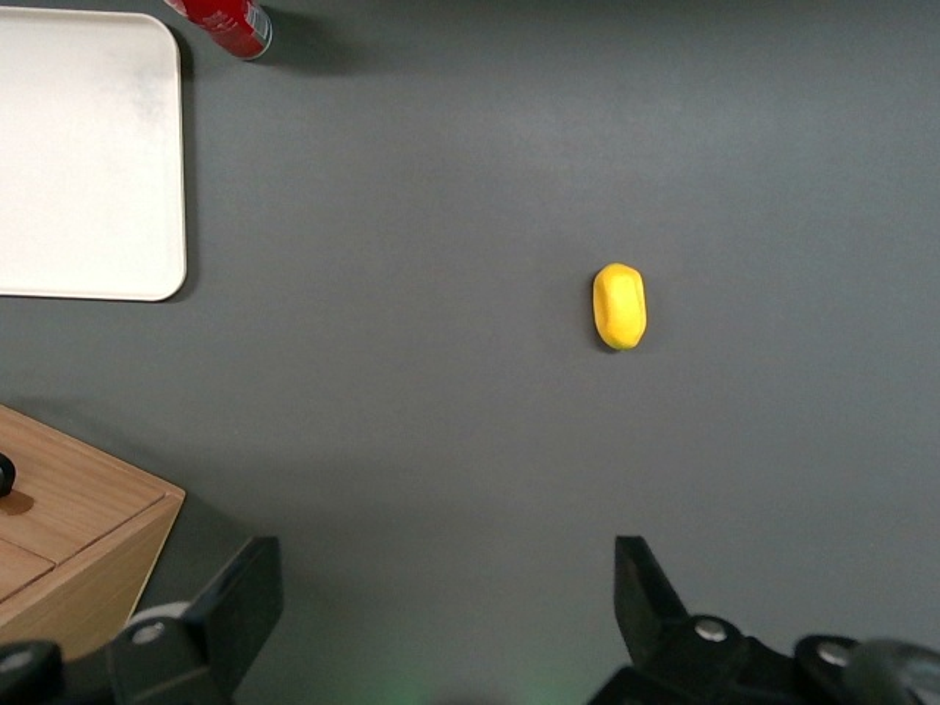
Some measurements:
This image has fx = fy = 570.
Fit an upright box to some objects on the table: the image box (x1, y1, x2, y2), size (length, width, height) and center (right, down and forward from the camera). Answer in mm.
yellow object: [593, 263, 646, 350]; [77, 43, 45]; [141, -44, 541] mm

